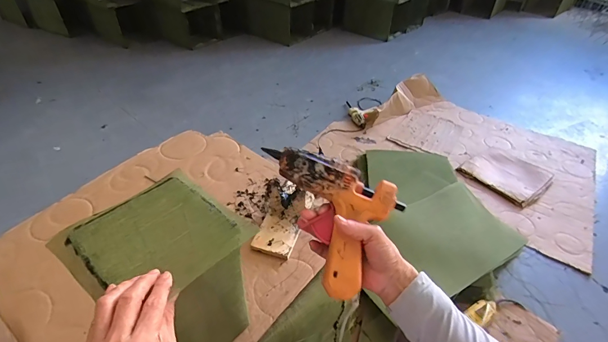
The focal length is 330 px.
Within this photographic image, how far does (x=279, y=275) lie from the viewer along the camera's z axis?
617 millimetres

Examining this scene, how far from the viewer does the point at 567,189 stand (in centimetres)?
128.7

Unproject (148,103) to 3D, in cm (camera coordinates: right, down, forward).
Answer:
(-79.4, -34.7, 170.0)

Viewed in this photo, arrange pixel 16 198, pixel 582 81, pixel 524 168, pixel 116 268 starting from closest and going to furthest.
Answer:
1. pixel 116 268
2. pixel 16 198
3. pixel 524 168
4. pixel 582 81

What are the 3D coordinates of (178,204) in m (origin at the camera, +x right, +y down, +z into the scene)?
(-0.156, 0.042, 0.412)

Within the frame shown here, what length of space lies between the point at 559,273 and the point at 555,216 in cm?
24.6

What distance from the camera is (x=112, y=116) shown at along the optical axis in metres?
1.619

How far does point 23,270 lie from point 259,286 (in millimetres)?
436

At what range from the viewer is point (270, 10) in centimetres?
226.7

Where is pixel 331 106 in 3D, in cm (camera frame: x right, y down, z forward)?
(14.6, -33.8, 174.1)

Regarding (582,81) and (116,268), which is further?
(582,81)

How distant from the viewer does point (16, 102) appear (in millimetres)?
1705

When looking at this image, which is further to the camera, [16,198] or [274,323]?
[16,198]

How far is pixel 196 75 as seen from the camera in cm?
196.1

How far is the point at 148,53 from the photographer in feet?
7.183

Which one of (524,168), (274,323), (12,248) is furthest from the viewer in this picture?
(524,168)

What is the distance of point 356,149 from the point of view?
145.1 cm

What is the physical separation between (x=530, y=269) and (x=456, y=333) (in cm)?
84.9

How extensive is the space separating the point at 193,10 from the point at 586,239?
240.6cm

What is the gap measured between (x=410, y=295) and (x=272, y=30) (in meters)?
2.303

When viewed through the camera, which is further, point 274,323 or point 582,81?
point 582,81

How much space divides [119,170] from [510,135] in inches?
63.22

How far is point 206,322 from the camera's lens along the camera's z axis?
17.34 inches
